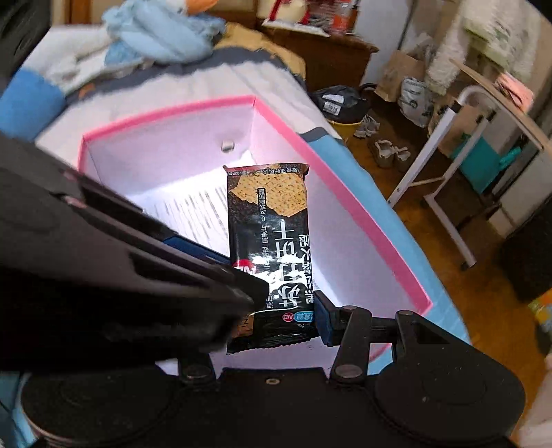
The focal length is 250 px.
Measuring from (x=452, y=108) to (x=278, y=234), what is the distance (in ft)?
2.212

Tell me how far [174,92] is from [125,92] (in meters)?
0.130

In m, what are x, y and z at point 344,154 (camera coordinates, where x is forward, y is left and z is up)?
(0.406, -0.122, 0.147)

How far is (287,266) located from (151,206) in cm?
22.7

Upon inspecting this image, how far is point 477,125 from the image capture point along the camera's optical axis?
643 mm

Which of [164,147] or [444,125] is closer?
[164,147]

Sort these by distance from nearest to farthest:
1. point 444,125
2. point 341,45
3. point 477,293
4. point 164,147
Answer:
point 164,147
point 444,125
point 341,45
point 477,293

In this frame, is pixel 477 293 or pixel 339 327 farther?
pixel 477 293

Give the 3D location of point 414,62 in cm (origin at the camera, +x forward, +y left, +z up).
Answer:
(96.1, -75.0, 94.8)

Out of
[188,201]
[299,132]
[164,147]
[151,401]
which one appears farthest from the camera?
[299,132]

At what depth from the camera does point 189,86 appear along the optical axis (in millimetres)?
472

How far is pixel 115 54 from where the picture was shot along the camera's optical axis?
445 millimetres

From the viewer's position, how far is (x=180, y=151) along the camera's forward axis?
0.292 m

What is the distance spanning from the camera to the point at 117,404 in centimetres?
4.0

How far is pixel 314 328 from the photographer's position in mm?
146

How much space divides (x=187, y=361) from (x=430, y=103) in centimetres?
145.6

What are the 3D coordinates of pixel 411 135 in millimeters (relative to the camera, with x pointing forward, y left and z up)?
(1279, -830, 628)

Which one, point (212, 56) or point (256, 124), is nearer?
point (256, 124)

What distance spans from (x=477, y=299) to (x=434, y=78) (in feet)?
3.096

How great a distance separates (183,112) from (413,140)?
1436 mm

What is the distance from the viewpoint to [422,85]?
38.11 inches

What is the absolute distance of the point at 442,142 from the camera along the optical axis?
3.184ft

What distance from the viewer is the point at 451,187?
108.8 centimetres
